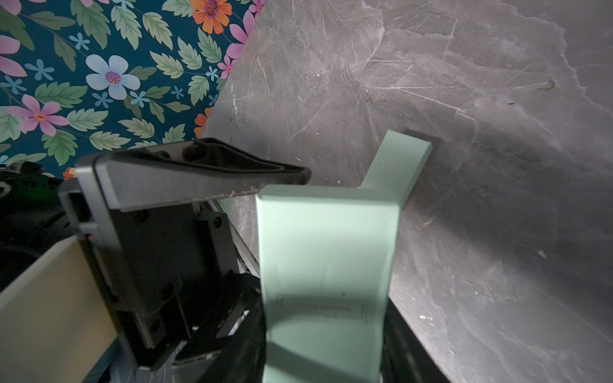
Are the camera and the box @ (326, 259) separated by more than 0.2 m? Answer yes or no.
no
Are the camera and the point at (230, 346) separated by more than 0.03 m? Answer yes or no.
yes
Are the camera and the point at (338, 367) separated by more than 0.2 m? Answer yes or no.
no
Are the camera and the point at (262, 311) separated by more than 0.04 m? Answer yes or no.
yes
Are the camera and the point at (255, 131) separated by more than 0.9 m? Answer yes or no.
no
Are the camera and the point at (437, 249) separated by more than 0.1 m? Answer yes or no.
yes
